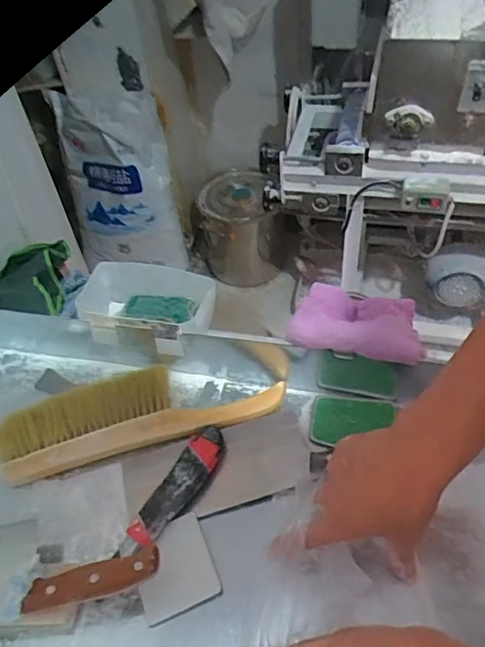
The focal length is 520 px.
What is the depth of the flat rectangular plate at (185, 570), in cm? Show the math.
Endpoints: (171, 522), (201, 604)
Real size ≈ 8.6 cm
Apparent size = √((201 − 171)² + (604 − 522)²) = 87 px
Distance = focal length × real size / apparent size = 520 × 8.6 / 87 = 51.4 cm
